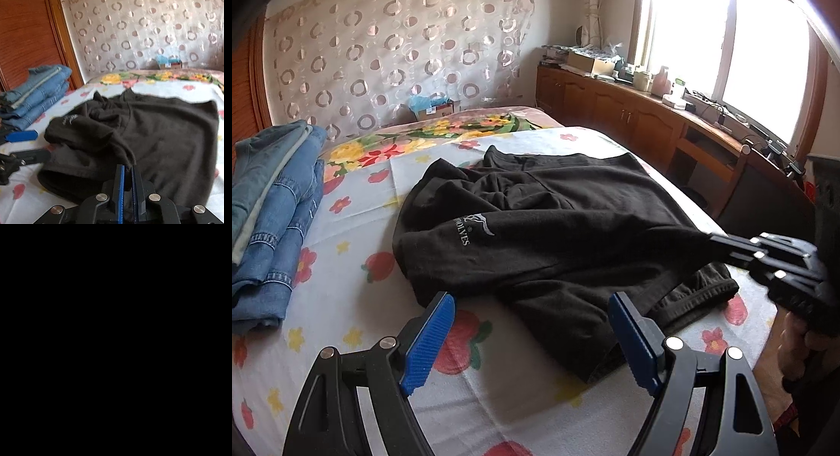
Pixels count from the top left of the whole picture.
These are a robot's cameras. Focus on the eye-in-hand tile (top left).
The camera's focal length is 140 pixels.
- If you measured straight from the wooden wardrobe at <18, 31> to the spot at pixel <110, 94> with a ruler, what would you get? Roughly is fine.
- 106 centimetres.
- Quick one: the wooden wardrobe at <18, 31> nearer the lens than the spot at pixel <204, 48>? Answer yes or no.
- Yes.
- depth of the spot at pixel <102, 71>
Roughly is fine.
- 246 centimetres.
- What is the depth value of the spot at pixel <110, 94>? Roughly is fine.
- 44 centimetres.
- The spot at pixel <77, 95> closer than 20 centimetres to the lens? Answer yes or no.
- No.
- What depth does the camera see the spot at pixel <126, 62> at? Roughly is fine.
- 222 centimetres.
